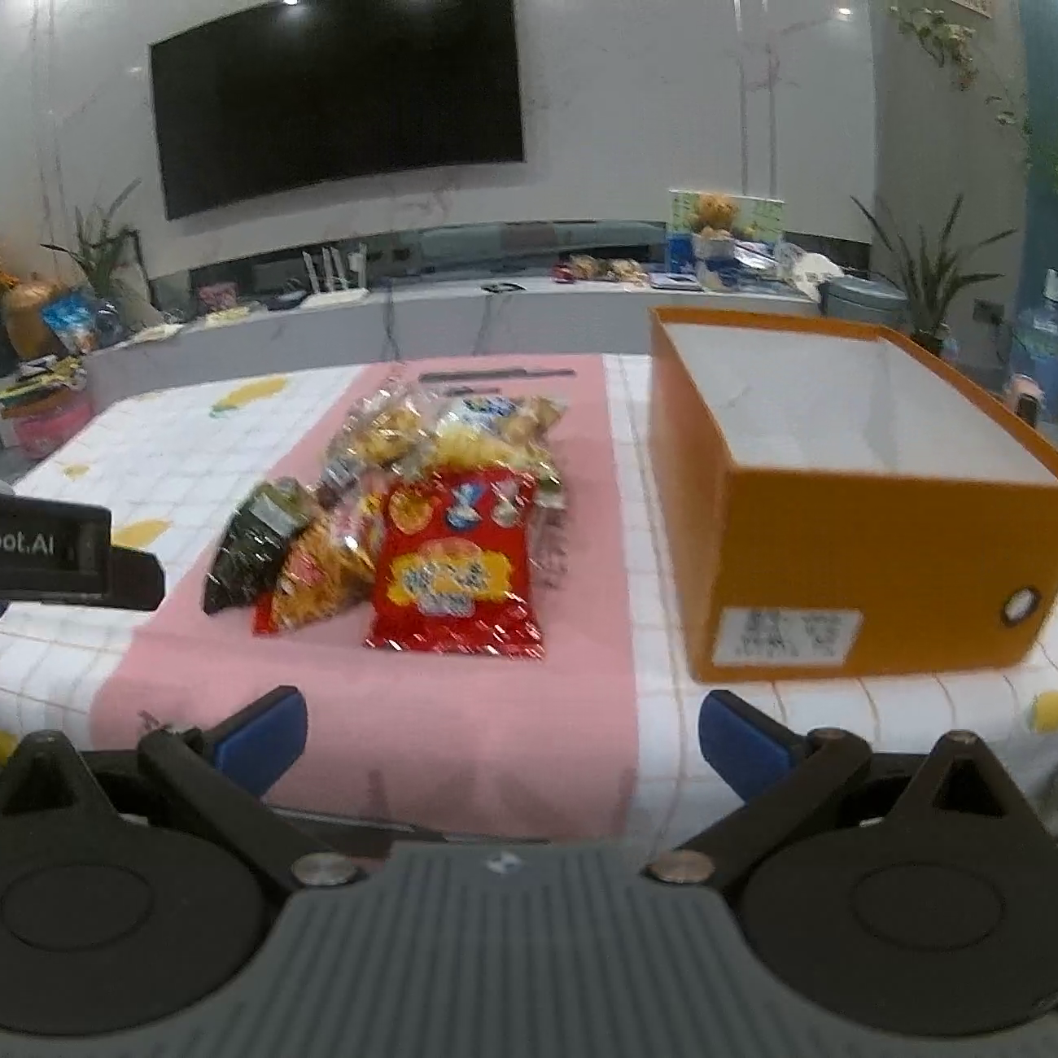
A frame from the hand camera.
Q: How far apart are the orange box at (864,516) and the red packet at (453,560) in real space, point to point? Answer in cm.
A: Roughly 20.7 centimeters.
Q: If I'm looking through this camera, how far away is the orange box? Answer in cm.
A: Roughly 22.0 centimeters.
Q: How wide is the red packet at (453,560) where the fingers would close on it? Answer in cm.
A: Roughly 8.1 centimeters.
Q: Please report the distance between the lens and the red packet at (453,560). Answer in cm.
A: Roughly 32.8 centimeters.
